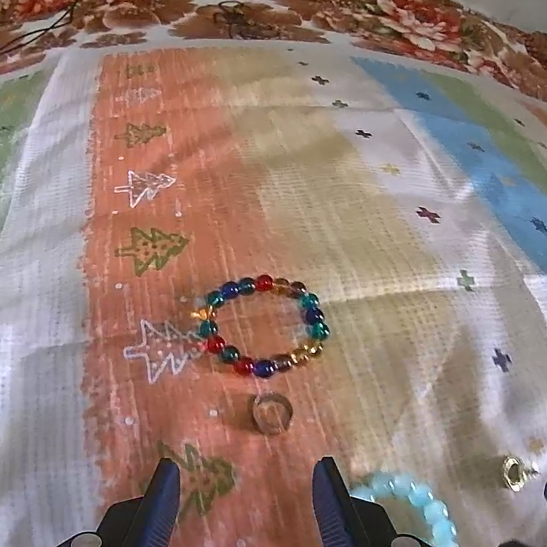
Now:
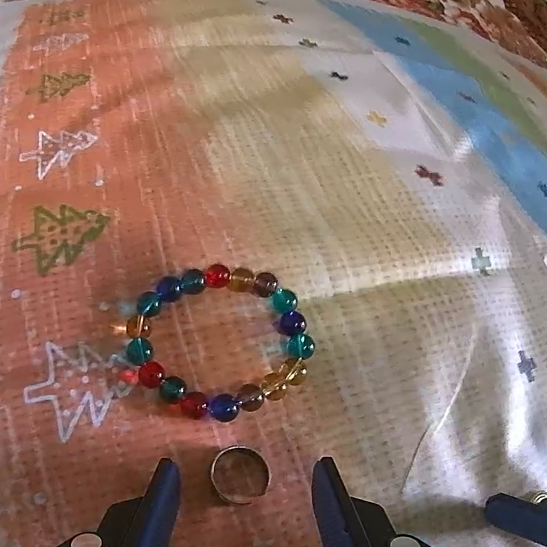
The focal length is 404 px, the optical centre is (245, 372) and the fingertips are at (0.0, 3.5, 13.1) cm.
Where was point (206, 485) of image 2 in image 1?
[248, 419]
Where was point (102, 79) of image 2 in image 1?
[175, 131]
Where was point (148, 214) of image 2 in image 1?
[215, 238]
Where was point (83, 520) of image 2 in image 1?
[159, 437]
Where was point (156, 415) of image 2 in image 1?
[217, 371]
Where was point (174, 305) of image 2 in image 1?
[233, 301]
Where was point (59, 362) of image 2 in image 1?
[150, 333]
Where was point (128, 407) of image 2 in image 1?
[198, 365]
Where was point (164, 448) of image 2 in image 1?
[220, 395]
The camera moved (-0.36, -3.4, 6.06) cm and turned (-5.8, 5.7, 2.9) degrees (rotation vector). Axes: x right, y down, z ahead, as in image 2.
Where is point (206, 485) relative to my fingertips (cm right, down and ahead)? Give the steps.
In image 1: (248, 419)
Lens distortion: small
With the camera's turn undone = (248, 419) rotated by (5.8, -5.7, -2.9) degrees = (209, 379)
Parallax in y = 379 - 485 = -106 px
Pixels from centre = 379 - 372 = 7 px
Depth = (focal length × move down - pixels from centre × move ahead) / parallax = (404 × (-3.4) - 7 × 6.06) / (-106) = (-1373.6 - 42.42) / (-106) = -1416.02 / (-106) = 13.4 cm
Right of the camera = (x - centre x) × depth / focal length = (206 - 245) × 13.4 / 404 = -1.3 cm
Down from the camera = (y - centre y) × depth / focal length = (485 - 372) × 13.4 / 404 = 3.7 cm
Offset = (right, down, depth) - fingertips = (-1.3, 3.7, 13.4) - (0.0, 3.5, 13.1) = (-1.3, 0.2, 0.3) cm
Would closing now pinch that exact spot? yes
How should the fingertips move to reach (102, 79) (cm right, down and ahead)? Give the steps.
In image 1: (175, 131)
Lens distortion: too large to triangulate
Estimated depth ≈ 19.3 cm
Right of the camera ≈ -9.0 cm
Down from the camera ≈ -18.4 cm
Offset = (right, down, depth) - fingertips = (-9.0, -18.4, 19.3) - (0.0, 3.5, 13.1) = (-9.0, -21.9, 6.2) cm
Would closing now pinch that exact spot? no
